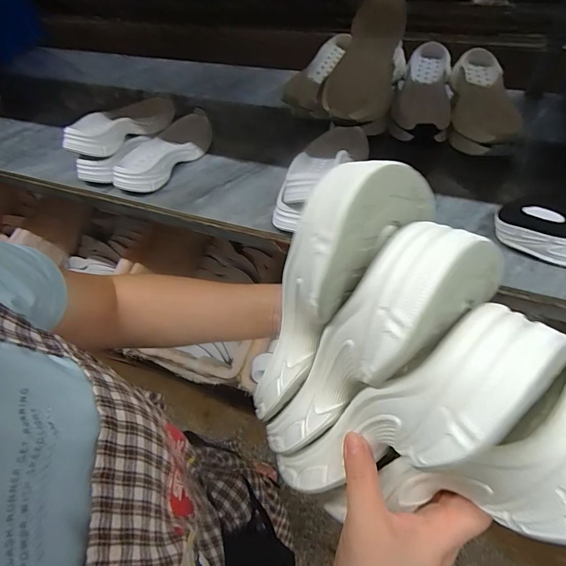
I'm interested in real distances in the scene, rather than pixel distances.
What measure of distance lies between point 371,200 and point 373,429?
0.471ft

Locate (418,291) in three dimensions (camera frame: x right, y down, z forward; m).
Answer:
(0.065, 0.004, 0.180)

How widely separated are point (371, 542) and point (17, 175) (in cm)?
94.9

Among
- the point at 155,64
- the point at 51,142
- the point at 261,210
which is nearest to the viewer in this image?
the point at 261,210

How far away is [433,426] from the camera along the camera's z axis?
185 millimetres

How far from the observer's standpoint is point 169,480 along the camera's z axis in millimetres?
279

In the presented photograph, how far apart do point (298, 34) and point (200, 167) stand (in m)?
1.273

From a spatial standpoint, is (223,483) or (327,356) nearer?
(327,356)

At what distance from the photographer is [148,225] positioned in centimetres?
150.0

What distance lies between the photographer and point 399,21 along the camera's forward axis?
67.2cm

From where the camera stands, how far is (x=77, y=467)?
0.212 metres

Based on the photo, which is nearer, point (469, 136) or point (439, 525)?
point (439, 525)

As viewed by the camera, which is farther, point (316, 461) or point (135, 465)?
point (316, 461)

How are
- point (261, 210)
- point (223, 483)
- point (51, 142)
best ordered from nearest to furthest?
point (223, 483) < point (261, 210) < point (51, 142)

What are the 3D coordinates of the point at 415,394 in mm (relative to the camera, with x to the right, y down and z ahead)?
(69, 58, 194)

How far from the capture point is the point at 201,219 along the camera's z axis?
0.667 metres

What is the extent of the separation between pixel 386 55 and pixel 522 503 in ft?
2.428

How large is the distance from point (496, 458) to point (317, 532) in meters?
1.158

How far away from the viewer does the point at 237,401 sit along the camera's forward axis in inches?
59.08

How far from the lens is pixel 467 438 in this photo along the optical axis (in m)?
0.166

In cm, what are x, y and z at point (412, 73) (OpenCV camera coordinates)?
(28.1, -45.6, 81.5)

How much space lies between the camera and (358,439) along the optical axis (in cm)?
24.9

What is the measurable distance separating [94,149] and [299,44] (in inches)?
53.32
